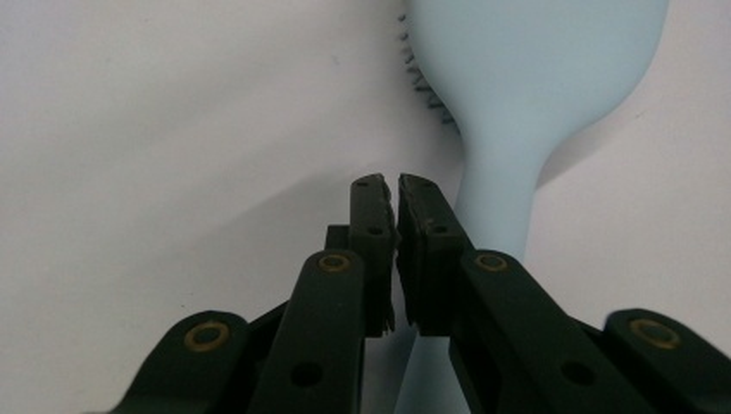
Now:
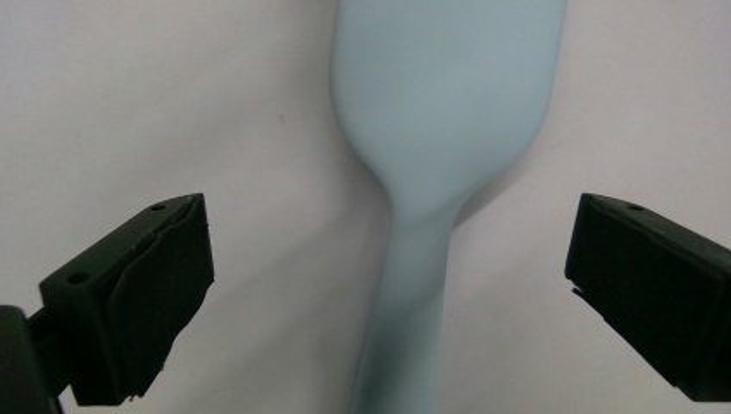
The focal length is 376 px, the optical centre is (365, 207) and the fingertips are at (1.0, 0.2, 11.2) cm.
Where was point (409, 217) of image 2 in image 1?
[495, 154]
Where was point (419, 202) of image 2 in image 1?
[508, 140]
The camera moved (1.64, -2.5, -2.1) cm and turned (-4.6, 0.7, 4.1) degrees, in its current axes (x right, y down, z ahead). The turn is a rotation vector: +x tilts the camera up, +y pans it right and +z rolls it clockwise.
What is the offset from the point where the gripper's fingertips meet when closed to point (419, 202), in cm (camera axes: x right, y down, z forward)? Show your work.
Same point in image 1: (508, 140)
Lens distortion: small
Without the rotation = (508, 140) rotated by (4.6, -0.7, -4.1) degrees = (499, 99)
Parallax in y = 99 - 202 = -103 px
Pixels from centre = 99 - 207 = -108 px
Depth = (focal length × move down - pixels from centre × move ahead) / parallax = (376 × (-2.5) - (-108) × (-2.1)) / (-103) = (-940 - 226.8) / (-103) = -1166.8 / (-103) = 11.3 cm
Right of the camera = (x - centre x) × depth / focal length = (419 - 365) × 11.3 / 376 = 1.6 cm
Down from the camera = (y - centre y) × depth / focal length = (202 - 207) × 11.3 / 376 = -0.2 cm
From the fingertips = (right, down, depth) - fingertips = (1.6, -0.2, 11.3) - (1.0, 0.2, 11.2) = (0.6, -0.4, 0.1) cm
Between the fingers? yes
